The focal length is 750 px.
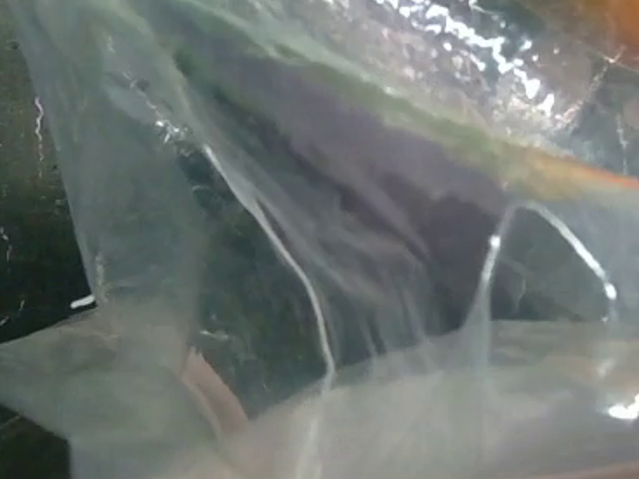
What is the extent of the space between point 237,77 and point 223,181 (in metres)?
0.022

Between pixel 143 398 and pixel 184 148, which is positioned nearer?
pixel 143 398

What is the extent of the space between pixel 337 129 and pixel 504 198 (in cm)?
5.0

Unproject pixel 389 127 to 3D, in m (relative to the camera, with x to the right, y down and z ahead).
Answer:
(0.017, -0.027, 0.177)

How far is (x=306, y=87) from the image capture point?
6.53 inches

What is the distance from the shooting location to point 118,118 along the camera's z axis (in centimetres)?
15.2

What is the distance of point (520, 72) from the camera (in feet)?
0.619

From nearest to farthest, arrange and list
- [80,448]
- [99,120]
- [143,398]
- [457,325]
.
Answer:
[80,448] < [143,398] < [99,120] < [457,325]

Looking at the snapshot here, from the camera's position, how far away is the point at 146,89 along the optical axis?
152 millimetres

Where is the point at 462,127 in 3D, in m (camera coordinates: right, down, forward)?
(0.036, -0.028, 0.186)

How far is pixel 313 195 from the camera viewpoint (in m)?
0.173

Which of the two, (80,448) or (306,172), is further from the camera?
(306,172)

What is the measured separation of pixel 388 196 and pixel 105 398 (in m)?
0.093

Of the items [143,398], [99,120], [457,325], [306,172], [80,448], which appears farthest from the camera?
[457,325]

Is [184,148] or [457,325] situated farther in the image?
[457,325]

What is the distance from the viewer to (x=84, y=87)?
5.78 inches

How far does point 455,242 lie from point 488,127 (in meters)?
0.031

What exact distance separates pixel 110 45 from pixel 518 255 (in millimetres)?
114

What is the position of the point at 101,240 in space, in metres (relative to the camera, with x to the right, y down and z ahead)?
(-0.044, 0.000, 0.156)

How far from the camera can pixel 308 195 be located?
0.173 meters

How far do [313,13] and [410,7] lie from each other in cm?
2.5

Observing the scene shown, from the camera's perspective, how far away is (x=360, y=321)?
0.184m

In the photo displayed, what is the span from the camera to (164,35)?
15.1 cm
